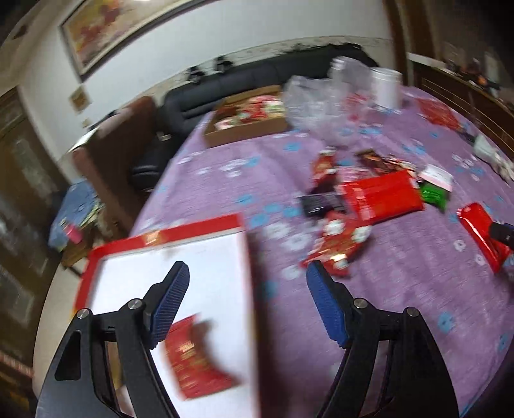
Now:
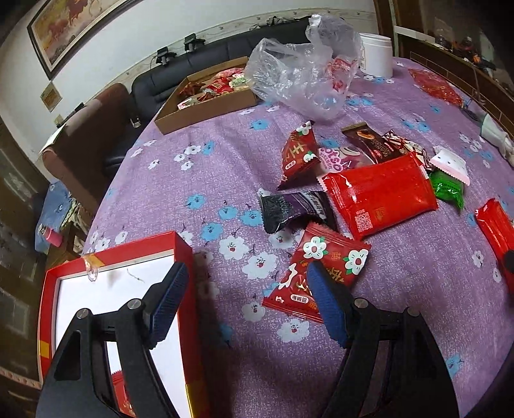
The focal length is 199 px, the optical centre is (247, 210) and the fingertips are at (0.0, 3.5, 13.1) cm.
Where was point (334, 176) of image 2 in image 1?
[348, 184]
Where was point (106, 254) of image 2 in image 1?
[170, 232]
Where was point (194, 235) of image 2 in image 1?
[245, 222]
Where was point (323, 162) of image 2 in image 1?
[341, 175]
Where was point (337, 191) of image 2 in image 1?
[349, 194]
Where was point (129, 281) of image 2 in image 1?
[187, 256]
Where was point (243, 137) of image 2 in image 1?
[280, 155]
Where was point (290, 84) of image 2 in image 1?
[316, 116]
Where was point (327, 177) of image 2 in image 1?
[343, 185]
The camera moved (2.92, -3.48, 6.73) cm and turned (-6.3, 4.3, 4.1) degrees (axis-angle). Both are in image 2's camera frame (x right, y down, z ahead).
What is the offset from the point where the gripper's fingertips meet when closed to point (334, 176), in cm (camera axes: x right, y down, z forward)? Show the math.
In image 1: (348, 184)
Lens distortion: too large to triangulate
Estimated depth ≈ 14.8 cm
Right of the camera ≈ 7.0 cm
Down from the camera ≈ -2.8 cm
Offset = (right, down, depth) − fingertips = (7.0, -2.8, 14.8) − (0.0, 3.5, 13.1) = (7.0, -6.3, 1.7) cm
Would the fingertips close on that exact spot? no
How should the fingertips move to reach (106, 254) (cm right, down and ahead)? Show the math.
In image 1: (170, 232)
Lens distortion: too large to triangulate
Estimated depth ≈ 15.7 cm
Right of the camera ≈ -13.9 cm
Down from the camera ≈ 4.3 cm
Offset = (right, down, depth) − fingertips = (-13.9, 4.3, 15.7) − (0.0, 3.5, 13.1) = (-13.9, 0.8, 2.6) cm
Would the fingertips close on that exact spot? no
